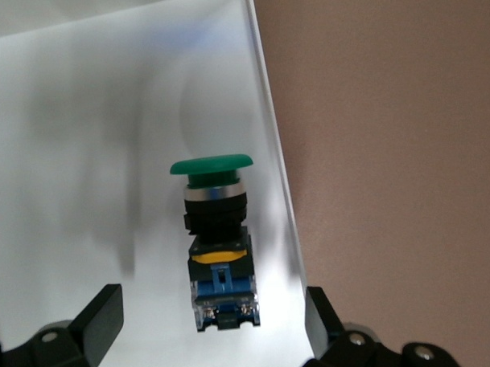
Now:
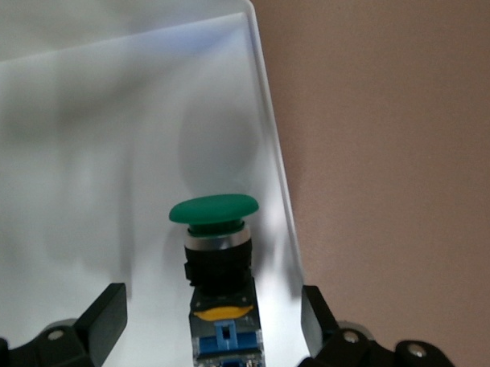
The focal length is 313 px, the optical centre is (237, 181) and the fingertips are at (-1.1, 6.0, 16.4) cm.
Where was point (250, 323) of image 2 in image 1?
[244, 268]
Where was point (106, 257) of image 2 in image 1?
[114, 230]
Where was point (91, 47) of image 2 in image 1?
[102, 19]
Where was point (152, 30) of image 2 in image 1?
[156, 1]
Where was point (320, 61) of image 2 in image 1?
[319, 38]
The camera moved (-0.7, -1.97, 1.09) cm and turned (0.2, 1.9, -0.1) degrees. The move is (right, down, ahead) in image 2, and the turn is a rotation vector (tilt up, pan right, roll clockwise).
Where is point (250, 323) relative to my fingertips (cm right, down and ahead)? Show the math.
Match in image 1: (244, 268)
Lens distortion: small
With the camera's turn undone = (244, 268) rotated by (-0.2, -1.9, 0.1) degrees = (233, 269)
Disparity in y = 269 - 323 = -54 px
Pixels from centre = 269 - 181 = 88 px
Depth = (focal length · move down - pixels from centre · move ahead) / disparity = (313 · (-1.97) - 88 · 1.09) / (-54) = (-616.61 - 95.92) / (-54) = -712.53 / (-54) = 13.2 cm
Right of the camera = (x - centre x) · depth / focal length = (250 - 237) · 13.2 / 313 = 0.5 cm
Down from the camera = (y - centre y) · depth / focal length = (323 - 181) · 13.2 / 313 = 6.0 cm
Offset = (right, down, depth) - fingertips = (0.5, 6.0, 13.2) - (-1.1, 6.0, 16.4) = (1.6, 0.0, -3.2) cm
Would the fingertips close on that exact spot? maybe
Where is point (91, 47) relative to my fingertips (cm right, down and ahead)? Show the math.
Match in image 1: (102, 19)
Lens distortion: small
With the camera's turn undone = (102, 19) rotated by (-0.2, -1.9, 0.1) degrees = (90, 18)
Disparity in y = 18 - 47 = -29 px
Pixels from centre = 18 - 181 = -163 px
Depth = (focal length · move down - pixels from centre · move ahead) / disparity = (313 · (-1.97) - (-163) · 1.09) / (-29) = (-616.61 - (-177.67)) / (-29) = -438.94 / (-29) = 15.1 cm
Right of the camera ≈ -7.2 cm
Down from the camera ≈ -6.5 cm
Offset = (right, down, depth) - fingertips = (-7.2, -6.5, 15.1) - (-1.1, 6.0, 16.4) = (-6.1, -12.5, -1.3) cm
Would the fingertips close on that exact spot? no
